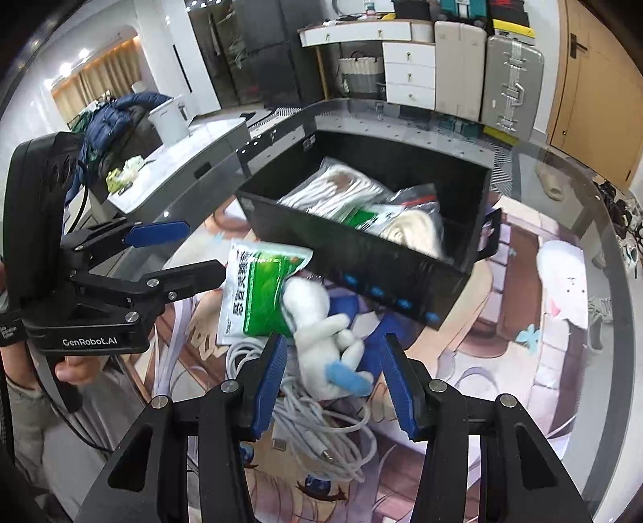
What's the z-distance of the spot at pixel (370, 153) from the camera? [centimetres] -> Somewhere near 21.1 centimetres.
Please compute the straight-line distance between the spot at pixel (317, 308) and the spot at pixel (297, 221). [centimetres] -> I get 5.8 centimetres.
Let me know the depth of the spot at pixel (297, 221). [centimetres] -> It's about 15.8 centimetres away.
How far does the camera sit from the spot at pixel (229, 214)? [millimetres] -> Approximately 278 millimetres.
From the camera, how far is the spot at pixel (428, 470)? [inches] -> The camera is 1.7 inches from the spot at pixel (428, 470).
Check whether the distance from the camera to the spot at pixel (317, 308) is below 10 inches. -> yep
